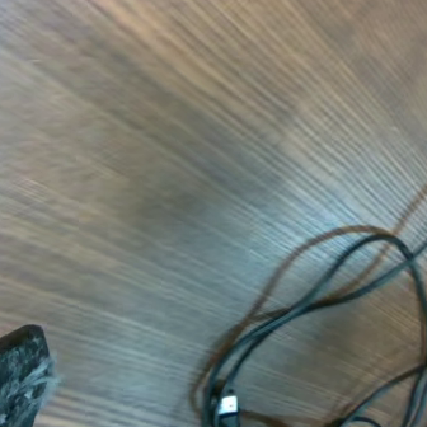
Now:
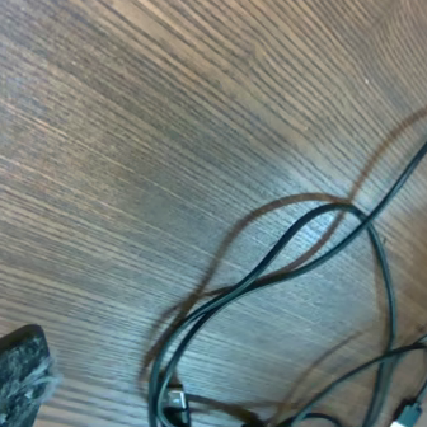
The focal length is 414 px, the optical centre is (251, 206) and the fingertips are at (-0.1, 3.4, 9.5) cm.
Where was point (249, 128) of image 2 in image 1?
[291, 174]
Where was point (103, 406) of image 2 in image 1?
[145, 426]
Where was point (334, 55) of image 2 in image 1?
[367, 106]
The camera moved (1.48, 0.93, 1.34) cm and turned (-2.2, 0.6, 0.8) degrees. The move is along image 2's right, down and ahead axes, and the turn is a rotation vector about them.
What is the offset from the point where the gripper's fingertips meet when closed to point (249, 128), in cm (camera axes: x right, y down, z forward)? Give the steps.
Match in image 1: (291, 174)
Lens distortion: small
With the camera's turn undone = (291, 174) rotated by (2.2, -0.6, -0.8) degrees = (286, 157)
Disparity in x = 286 − 249 = 37 px
Pixels from centre = 286 − 251 = 35 px
Depth = (focal length × move right − pixels from centre × move ahead) ÷ disparity = (414 × 1.48 − 35 × 1.34) ÷ 37 = (612.72 − 46.9) ÷ 37 = 565.82 ÷ 37 = 15.3 cm
Right of the camera = (x − centre x) × depth ÷ focal length = (249 − 251) × 15.3 ÷ 414 = -0.1 cm
Down from the camera = (y − centre y) × depth ÷ focal length = (128 − 206) × 15.3 ÷ 414 = -2.9 cm
From the fingertips = (right, down, depth) − fingertips = (-0.1, -2.9, 15.3) − (-0.1, 3.4, 9.5) = (0.0, -6.3, 5.8) cm
Is that point where the fingertips would close? no
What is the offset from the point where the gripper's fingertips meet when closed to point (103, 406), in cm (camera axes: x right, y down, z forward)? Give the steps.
Match in image 1: (145, 426)
Lens distortion: small
With the camera's turn undone = (145, 426) rotated by (2.2, -0.6, -0.8) degrees = (145, 408)
Disparity in x = 145 − 103 = 42 px
Pixels from centre = 145 − 251 = -106 px
Depth = (focal length × move right − pixels from centre × move ahead) ÷ disparity = (414 × 1.48 − (-106) × 1.34) ÷ 42 = (612.72 − (-142.04)) ÷ 42 = 754.76 ÷ 42 = 18.0 cm
Right of the camera = (x − centre x) × depth ÷ focal length = (103 − 251) × 18.0 ÷ 414 = -6.4 cm
Down from the camera = (y − centre y) × depth ÷ focal length = (406 − 206) × 18.0 ÷ 414 = 8.7 cm
From the fingertips = (right, down, depth) − fingertips = (-6.4, 8.7, 18.0) − (-0.1, 3.4, 9.5) = (-6.3, 5.3, 8.5) cm
Is that point where the fingertips would close? no
